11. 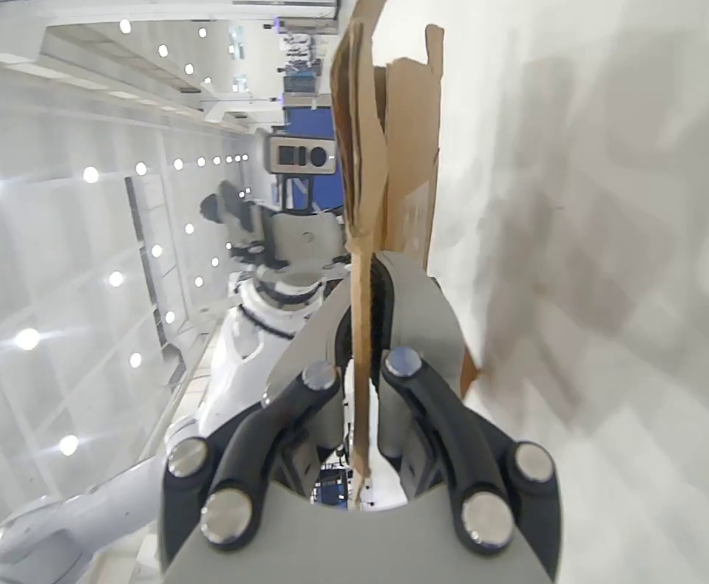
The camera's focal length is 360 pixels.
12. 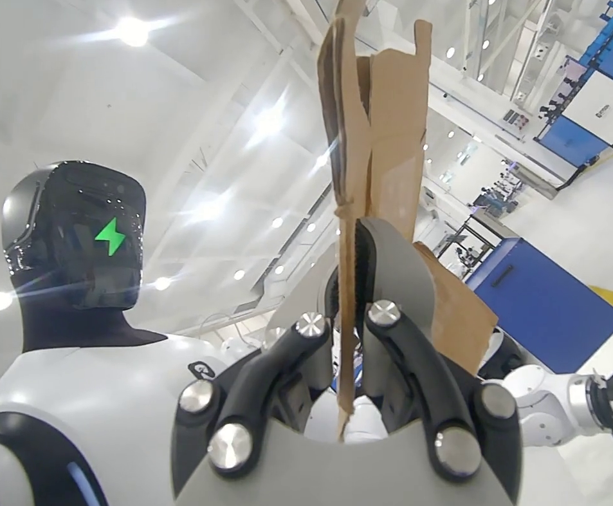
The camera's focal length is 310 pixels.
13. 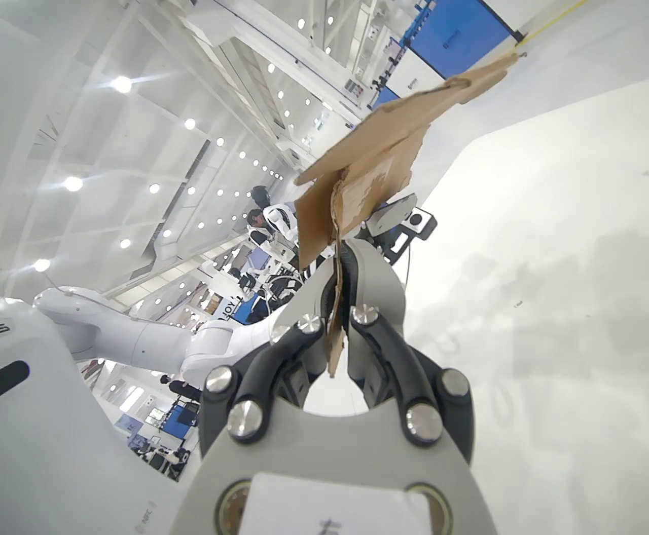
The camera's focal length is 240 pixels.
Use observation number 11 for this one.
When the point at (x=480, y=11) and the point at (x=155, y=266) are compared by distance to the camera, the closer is the point at (x=480, y=11).
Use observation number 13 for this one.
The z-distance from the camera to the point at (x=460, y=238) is 0.501 meters.
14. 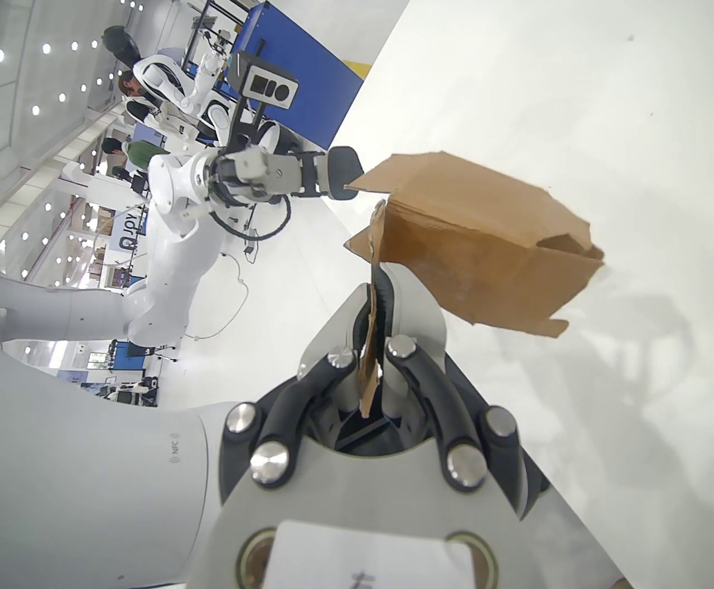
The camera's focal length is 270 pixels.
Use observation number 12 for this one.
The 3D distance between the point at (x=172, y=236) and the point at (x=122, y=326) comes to 5.108 meters.
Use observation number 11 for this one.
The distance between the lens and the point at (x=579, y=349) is 0.153 meters.
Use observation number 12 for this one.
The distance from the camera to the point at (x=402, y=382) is 0.076 meters.
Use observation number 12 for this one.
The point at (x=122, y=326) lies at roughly 0.468 meters from the camera.
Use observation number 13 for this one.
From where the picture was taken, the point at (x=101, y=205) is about 4.155 meters away.
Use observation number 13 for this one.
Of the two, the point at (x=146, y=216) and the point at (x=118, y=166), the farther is the point at (x=146, y=216).
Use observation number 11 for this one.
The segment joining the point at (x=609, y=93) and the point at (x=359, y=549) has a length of 0.165 meters.
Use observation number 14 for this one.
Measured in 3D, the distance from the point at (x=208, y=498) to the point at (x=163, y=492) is 0.050 meters.
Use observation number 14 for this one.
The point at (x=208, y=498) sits 0.296 meters from the camera.
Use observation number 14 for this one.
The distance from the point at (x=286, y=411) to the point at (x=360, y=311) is 0.046 meters.
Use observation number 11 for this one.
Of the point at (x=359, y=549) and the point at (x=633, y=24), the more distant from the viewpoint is the point at (x=633, y=24).
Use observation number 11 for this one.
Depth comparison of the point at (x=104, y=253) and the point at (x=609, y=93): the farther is the point at (x=104, y=253).
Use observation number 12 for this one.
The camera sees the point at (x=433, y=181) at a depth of 6.277 meters.
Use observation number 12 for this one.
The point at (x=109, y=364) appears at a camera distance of 0.380 meters.
